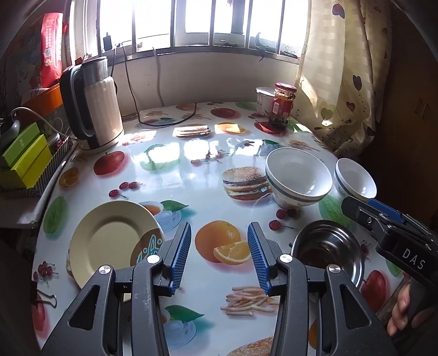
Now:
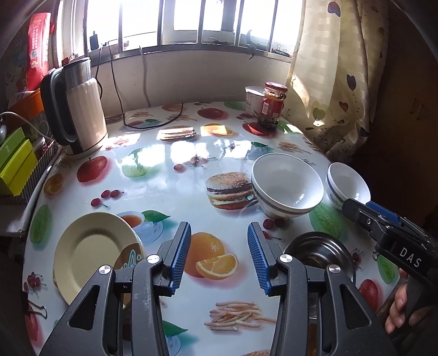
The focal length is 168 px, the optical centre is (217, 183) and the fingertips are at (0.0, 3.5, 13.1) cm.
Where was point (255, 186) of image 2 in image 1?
[269, 176]
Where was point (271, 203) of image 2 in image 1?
[286, 191]
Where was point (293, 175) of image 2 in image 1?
[304, 168]
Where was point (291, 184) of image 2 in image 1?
[302, 175]
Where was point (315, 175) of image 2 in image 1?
[324, 168]
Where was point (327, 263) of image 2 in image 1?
[336, 251]
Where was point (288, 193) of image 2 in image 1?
[300, 183]
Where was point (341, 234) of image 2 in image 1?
[350, 224]
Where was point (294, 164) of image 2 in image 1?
[305, 158]
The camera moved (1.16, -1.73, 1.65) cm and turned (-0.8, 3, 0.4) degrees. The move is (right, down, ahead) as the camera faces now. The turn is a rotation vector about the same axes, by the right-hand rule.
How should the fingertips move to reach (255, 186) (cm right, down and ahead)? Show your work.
In image 1: (269, 176)
Lens distortion: small
Without the rotation = (269, 176) rotated by (0.8, -3, -0.4) degrees = (259, 173)
Parallax in y = 173 - 186 = -13 px
Pixels from centre = 173 - 183 = -10 px
Depth = (focal length * move down - pixels from centre * move ahead) / parallax = (168 * (-1.73) - (-10) * 1.65) / (-13) = (-290.64 - (-16.5)) / (-13) = -274.14 / (-13) = 21.1 cm
Right of the camera = (x - centre x) * depth / focal length = (255 - 217) * 21.1 / 168 = 4.8 cm
Down from the camera = (y - centre y) * depth / focal length = (186 - 183) * 21.1 / 168 = 0.4 cm
Offset = (right, down, depth) - fingertips = (4.8, 0.4, 21.1) - (0.0, 3.5, 13.1) = (4.8, -3.1, 8.0) cm
Would the fingertips close on that exact spot? no
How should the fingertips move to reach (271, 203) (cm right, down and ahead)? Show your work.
In image 1: (286, 191)
Lens distortion: small
Without the rotation = (286, 191) rotated by (0.8, -3, -0.4) degrees = (276, 188)
Parallax in y = 188 - 203 = -15 px
Pixels from centre = 188 - 183 = 5 px
Depth = (focal length * move down - pixels from centre * move ahead) / parallax = (168 * (-1.73) - 5 * 1.65) / (-15) = (-290.64 - 8.25) / (-15) = -298.89 / (-15) = 19.9 cm
Right of the camera ~ 6.7 cm
Down from the camera ~ 2.4 cm
Offset = (right, down, depth) - fingertips = (6.7, 2.4, 19.9) - (0.0, 3.5, 13.1) = (6.7, -1.1, 6.8) cm
Would the fingertips close on that exact spot? no
